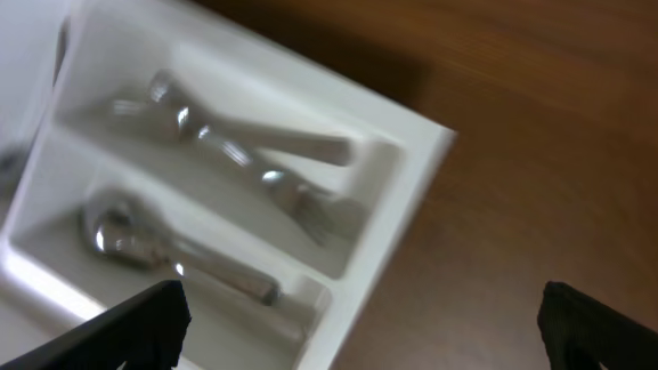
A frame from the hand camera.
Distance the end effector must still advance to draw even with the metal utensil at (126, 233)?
About 17.7cm.
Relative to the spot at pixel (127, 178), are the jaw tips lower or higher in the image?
Lower.
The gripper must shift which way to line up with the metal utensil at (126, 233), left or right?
Left.
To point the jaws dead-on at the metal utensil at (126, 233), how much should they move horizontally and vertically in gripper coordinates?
19.3cm left, 10.7cm down.
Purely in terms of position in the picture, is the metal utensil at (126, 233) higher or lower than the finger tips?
Higher.
